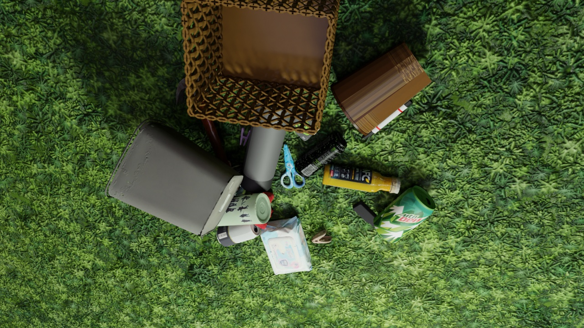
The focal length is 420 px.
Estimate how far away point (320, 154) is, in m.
0.986
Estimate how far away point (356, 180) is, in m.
1.004
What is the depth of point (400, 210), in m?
1.008
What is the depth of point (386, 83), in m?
0.797
